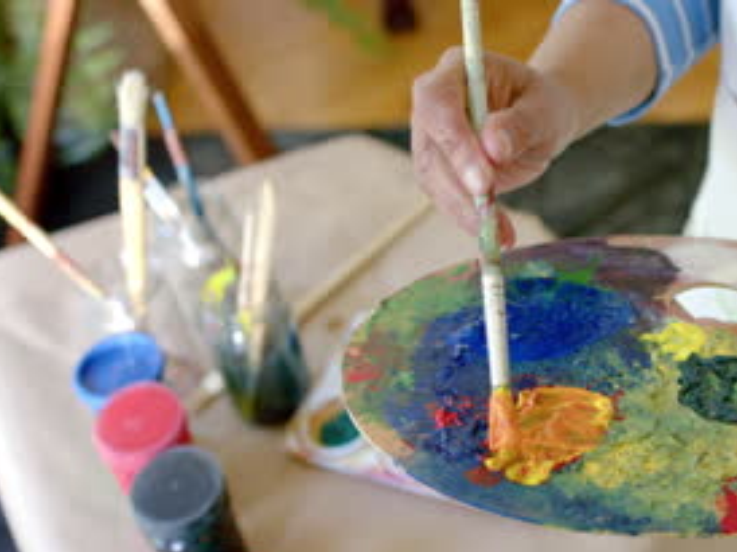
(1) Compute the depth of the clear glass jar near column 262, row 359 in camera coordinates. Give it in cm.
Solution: 87.6cm
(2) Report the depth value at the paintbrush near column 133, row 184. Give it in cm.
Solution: 87.1cm
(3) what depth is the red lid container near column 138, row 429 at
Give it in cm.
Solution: 82.0cm
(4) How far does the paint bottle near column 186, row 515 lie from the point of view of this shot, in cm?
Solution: 75.0cm
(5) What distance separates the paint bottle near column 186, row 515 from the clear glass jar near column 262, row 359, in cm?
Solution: 16.3cm
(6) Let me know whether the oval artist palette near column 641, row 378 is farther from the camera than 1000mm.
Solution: no
